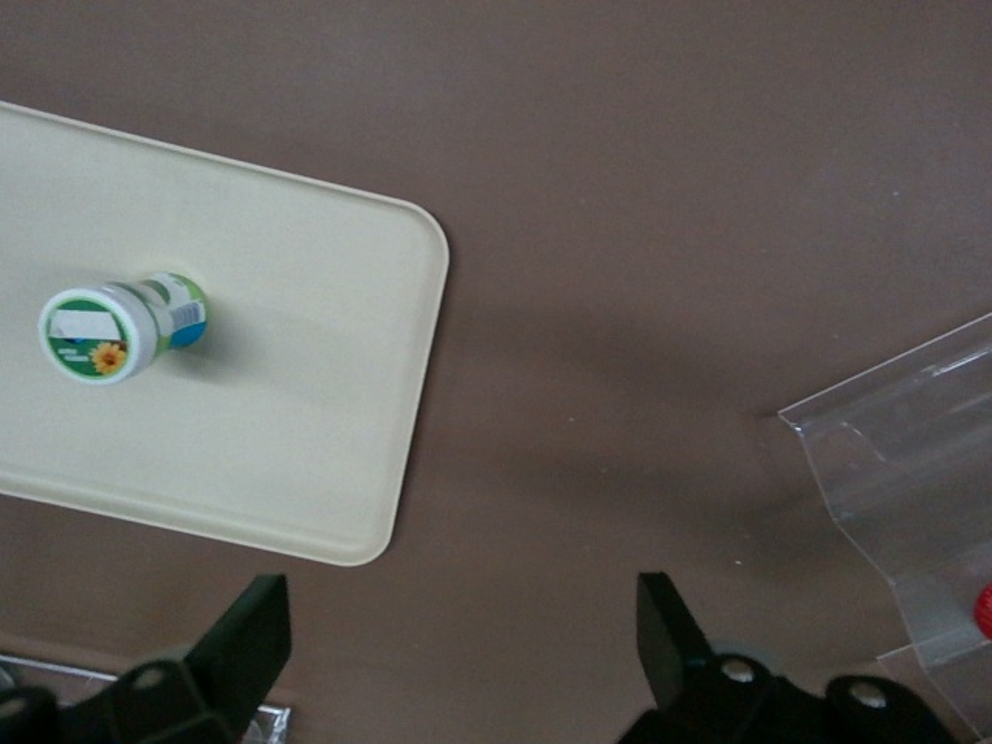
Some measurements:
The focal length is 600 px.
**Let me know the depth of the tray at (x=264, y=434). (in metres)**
~0.426 m.

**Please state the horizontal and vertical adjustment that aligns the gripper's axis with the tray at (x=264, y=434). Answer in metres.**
0.162 m to the left, 0.026 m down.

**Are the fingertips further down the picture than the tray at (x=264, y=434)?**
Yes.

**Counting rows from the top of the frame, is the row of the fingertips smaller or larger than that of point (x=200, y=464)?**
Larger.

